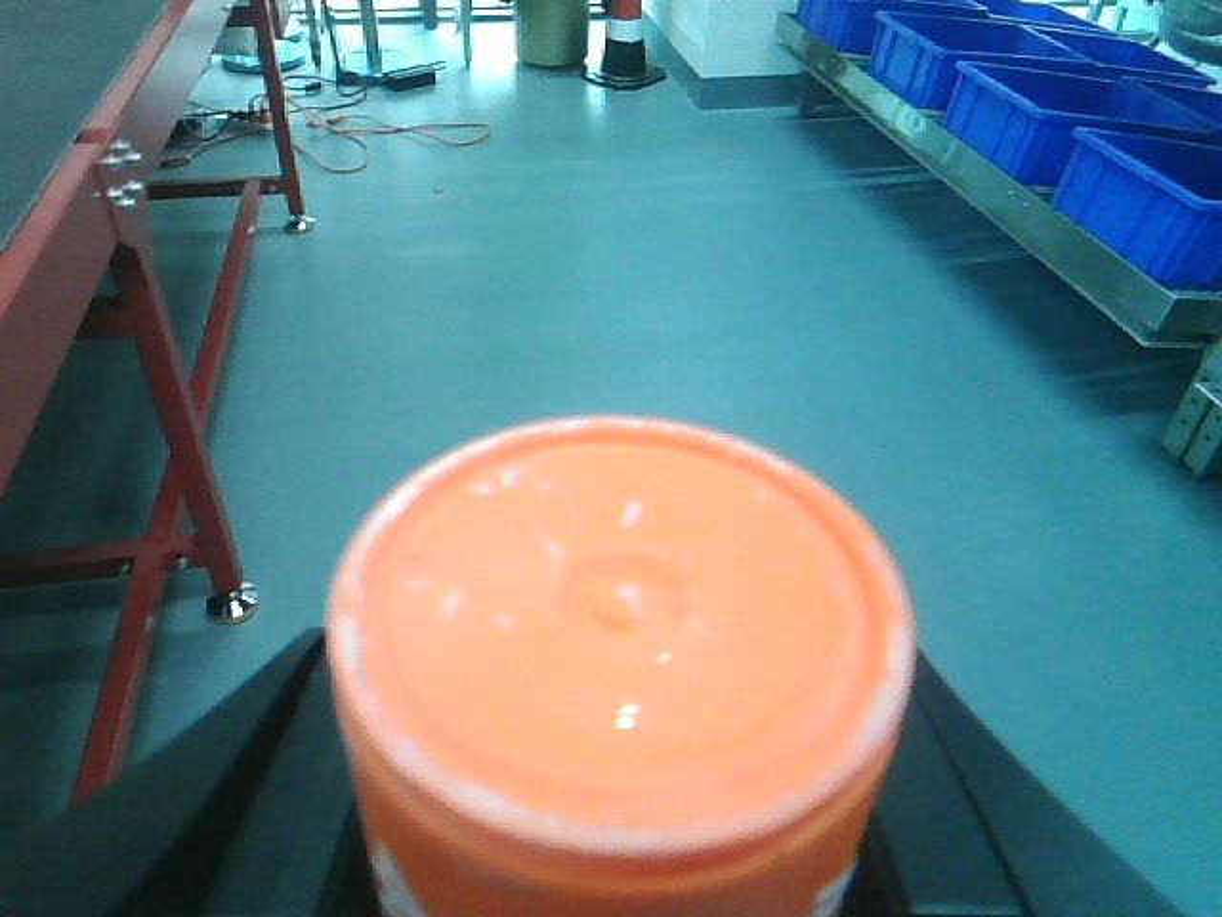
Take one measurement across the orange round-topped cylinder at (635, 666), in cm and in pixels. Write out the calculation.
Real size ≈ 4.7 cm
Edges: (333, 666), (911, 666)
Size in the image = 911 - 333 = 578 px
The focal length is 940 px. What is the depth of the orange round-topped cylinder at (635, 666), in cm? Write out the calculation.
Distance = focal length * real size / size in the image = 940 * 4.7 / 578 = 7.6 cm
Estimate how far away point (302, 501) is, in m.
1.69
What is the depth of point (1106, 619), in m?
1.51
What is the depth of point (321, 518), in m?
1.66
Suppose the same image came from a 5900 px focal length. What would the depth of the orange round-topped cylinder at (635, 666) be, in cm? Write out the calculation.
Distance = focal length * real size / size in the image = 5900 * 4.7 / 578 = 48.0 cm
